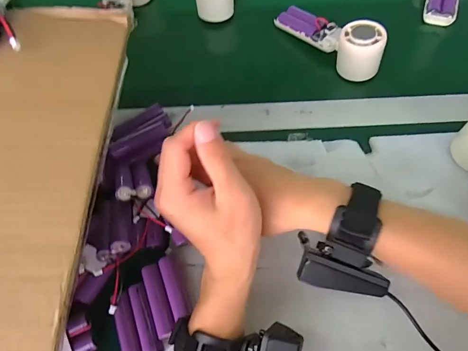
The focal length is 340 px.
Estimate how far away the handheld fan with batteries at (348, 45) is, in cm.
46.2
